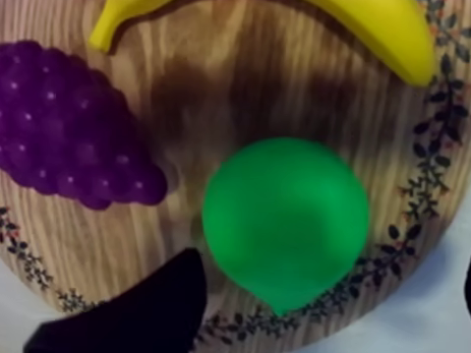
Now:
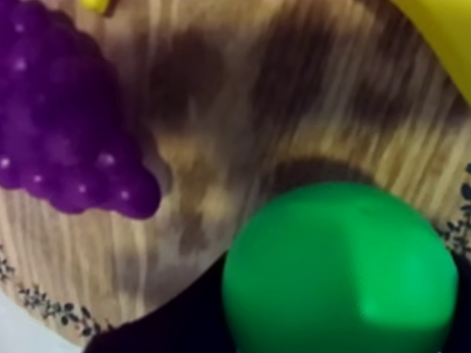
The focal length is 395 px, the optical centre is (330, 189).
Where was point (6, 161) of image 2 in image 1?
[44, 171]
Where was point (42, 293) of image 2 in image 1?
[78, 295]
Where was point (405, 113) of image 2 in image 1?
[353, 93]
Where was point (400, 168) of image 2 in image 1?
[358, 139]
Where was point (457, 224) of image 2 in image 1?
[417, 180]
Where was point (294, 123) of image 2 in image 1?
[266, 116]
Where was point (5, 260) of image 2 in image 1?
[44, 271]
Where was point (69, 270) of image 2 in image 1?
[100, 268]
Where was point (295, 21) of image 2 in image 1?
[254, 35]
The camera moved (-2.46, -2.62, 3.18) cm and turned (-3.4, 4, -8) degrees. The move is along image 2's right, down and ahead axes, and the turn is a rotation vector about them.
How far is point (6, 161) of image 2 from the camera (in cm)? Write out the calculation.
Match in image 1: (44, 171)
Lens distortion: too large to triangulate
Depth by eye ≈ 10.1 cm
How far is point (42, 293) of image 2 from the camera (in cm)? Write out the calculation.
Match in image 1: (78, 295)
Lens distortion: too large to triangulate
Depth by eye ≈ 16.8 cm
